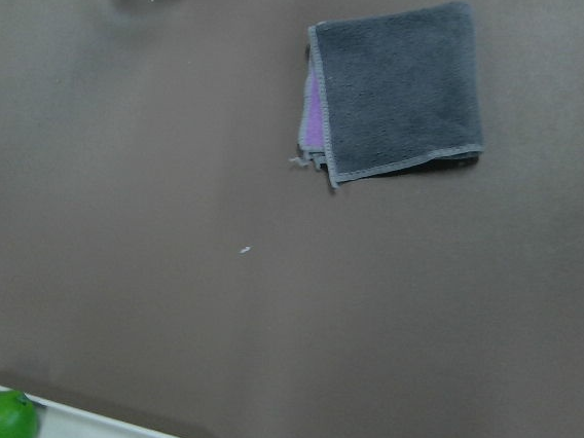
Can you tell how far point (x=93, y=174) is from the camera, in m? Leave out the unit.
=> 0.418
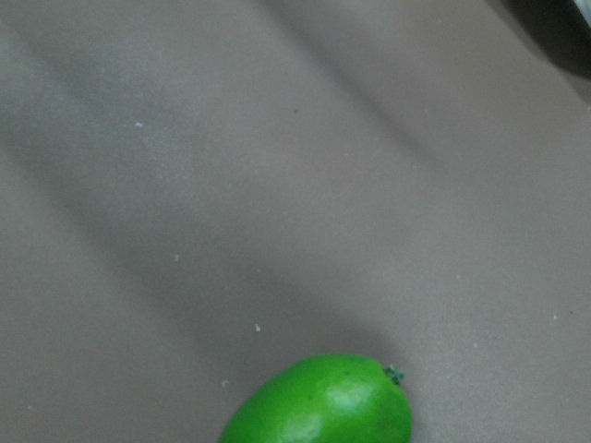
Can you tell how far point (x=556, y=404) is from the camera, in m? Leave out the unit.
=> 0.178
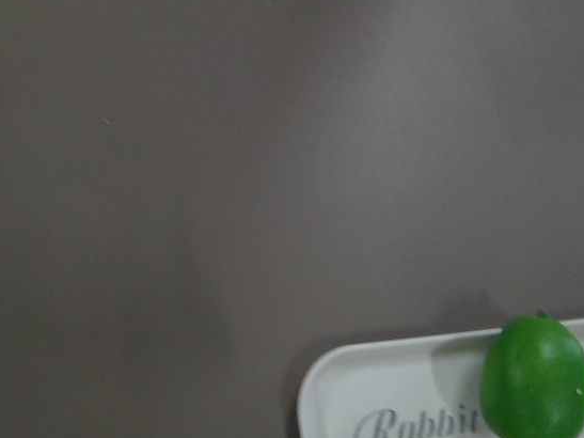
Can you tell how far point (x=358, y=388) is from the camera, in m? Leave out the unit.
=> 0.278
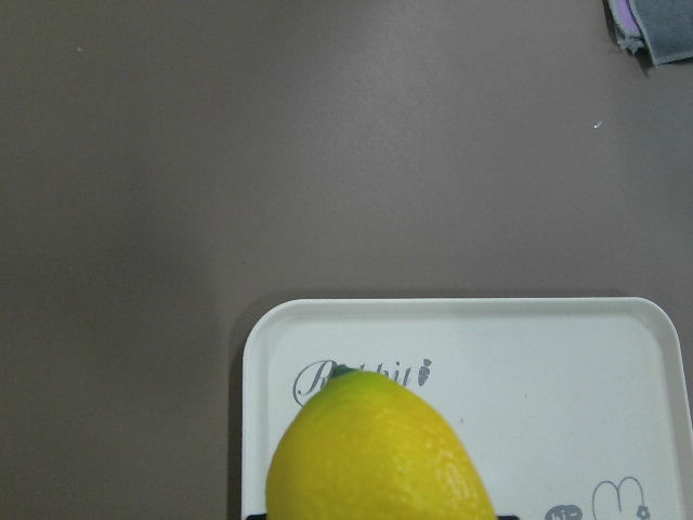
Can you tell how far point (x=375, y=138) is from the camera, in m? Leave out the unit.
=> 0.341
